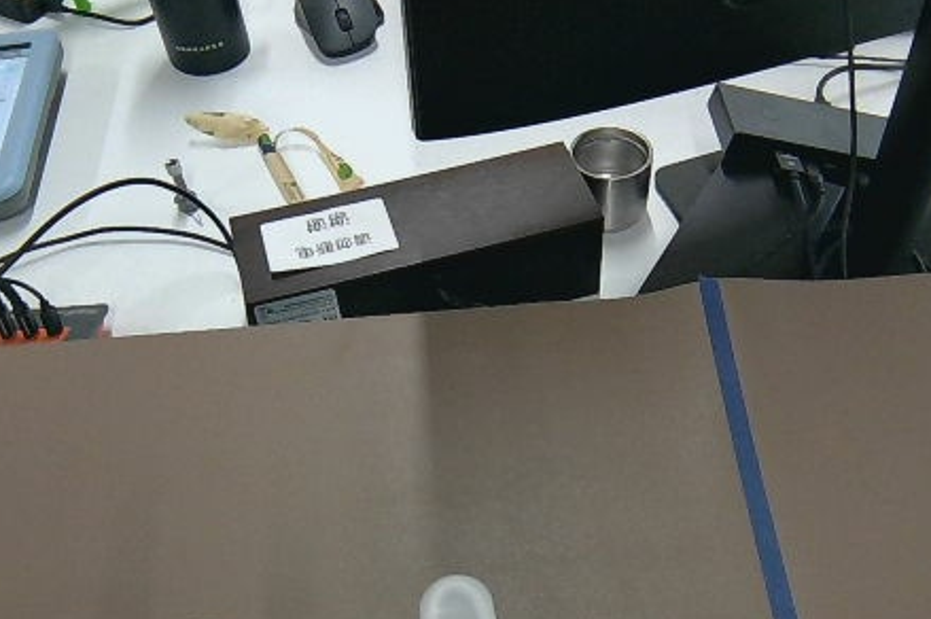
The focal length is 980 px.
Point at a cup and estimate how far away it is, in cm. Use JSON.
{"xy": [613, 157], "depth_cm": 68.1}
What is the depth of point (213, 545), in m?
0.447
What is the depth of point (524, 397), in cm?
48.6
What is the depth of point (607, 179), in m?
0.655
